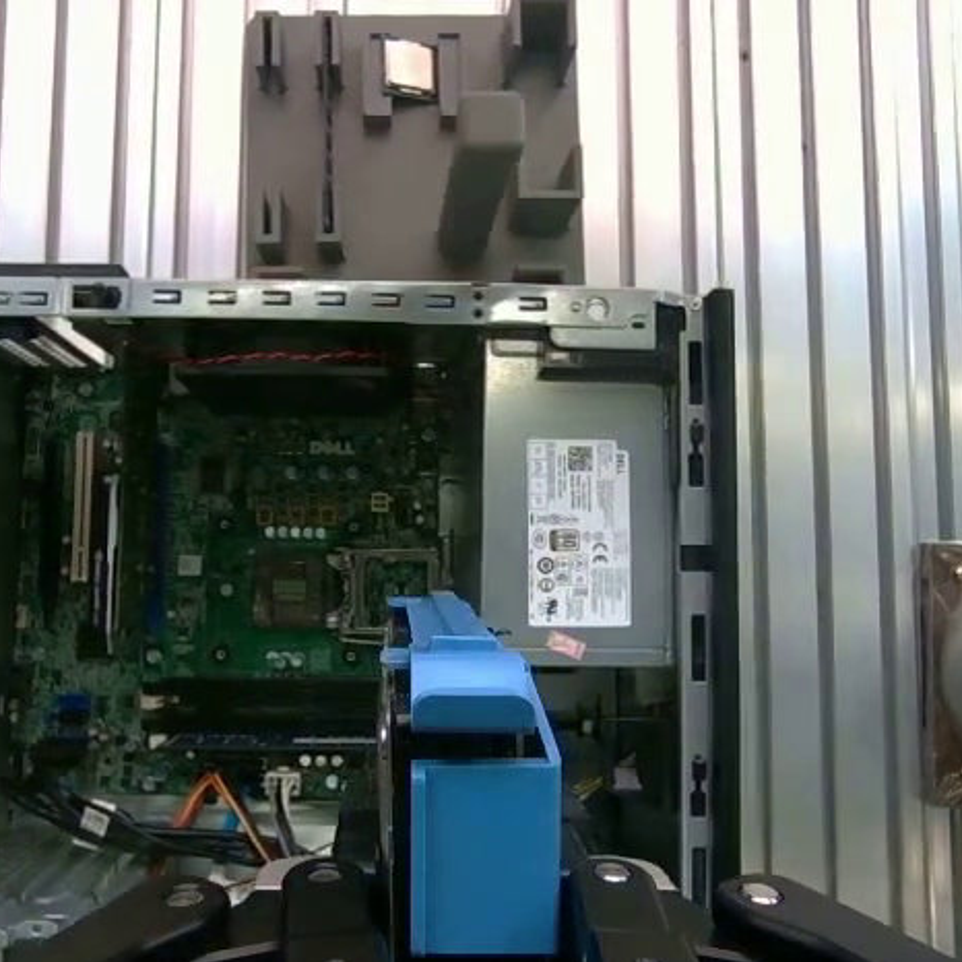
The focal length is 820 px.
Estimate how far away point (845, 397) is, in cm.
51.2
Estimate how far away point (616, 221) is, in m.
0.52
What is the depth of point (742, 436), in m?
0.51
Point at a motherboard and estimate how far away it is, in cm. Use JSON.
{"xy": [213, 556], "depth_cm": 47.6}
